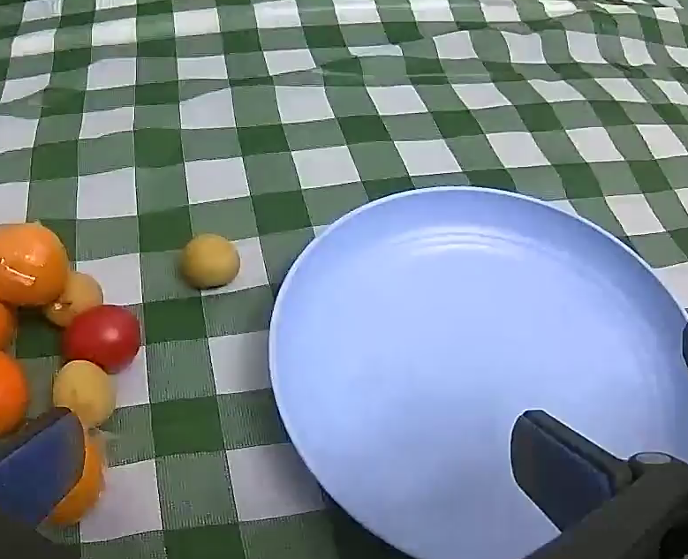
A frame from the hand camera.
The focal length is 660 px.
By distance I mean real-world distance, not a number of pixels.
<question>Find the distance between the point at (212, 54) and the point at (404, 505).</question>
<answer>Approximately 338 millimeters</answer>
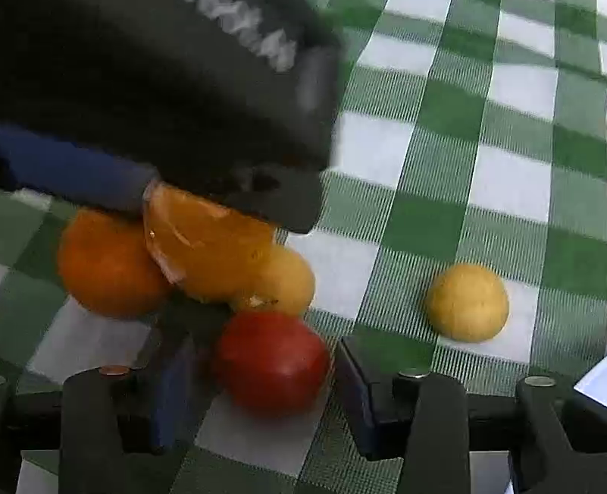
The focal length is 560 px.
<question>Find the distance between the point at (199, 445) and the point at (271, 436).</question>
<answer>Approximately 22 millimeters</answer>
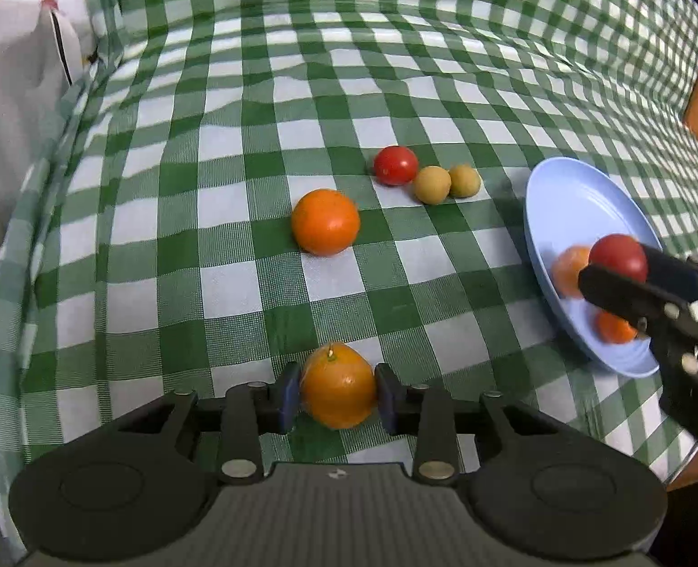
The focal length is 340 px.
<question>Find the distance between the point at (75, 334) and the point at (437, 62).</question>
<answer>Approximately 431 millimeters</answer>
